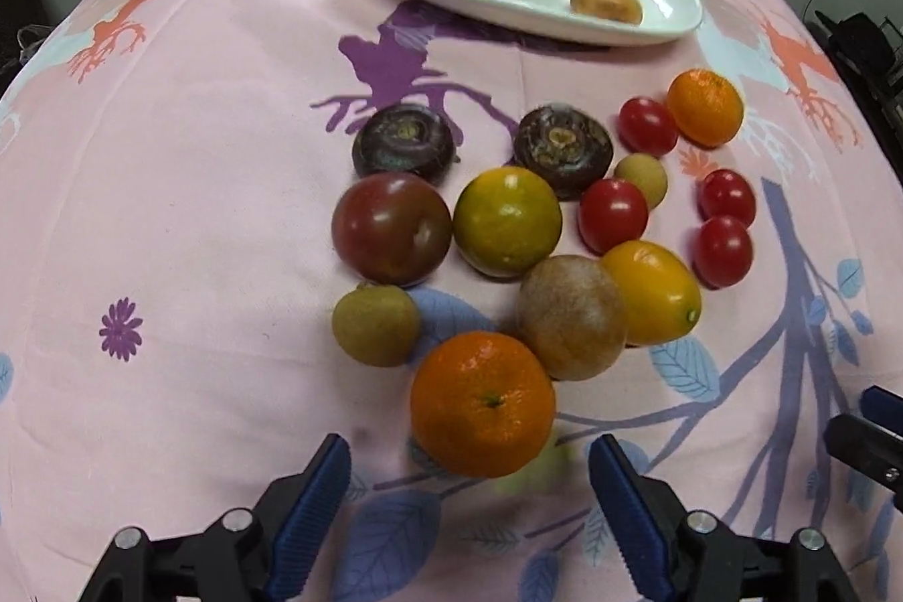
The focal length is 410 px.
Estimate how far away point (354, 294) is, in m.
0.129
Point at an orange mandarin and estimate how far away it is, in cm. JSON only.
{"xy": [482, 404], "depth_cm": 11.2}
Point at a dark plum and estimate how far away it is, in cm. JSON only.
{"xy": [392, 226], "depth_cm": 12.3}
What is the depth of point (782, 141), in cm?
21.1
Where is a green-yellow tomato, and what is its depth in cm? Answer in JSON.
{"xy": [508, 220], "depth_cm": 12.8}
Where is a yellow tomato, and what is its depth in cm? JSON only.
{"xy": [653, 291], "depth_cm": 12.7}
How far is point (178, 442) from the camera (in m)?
0.124
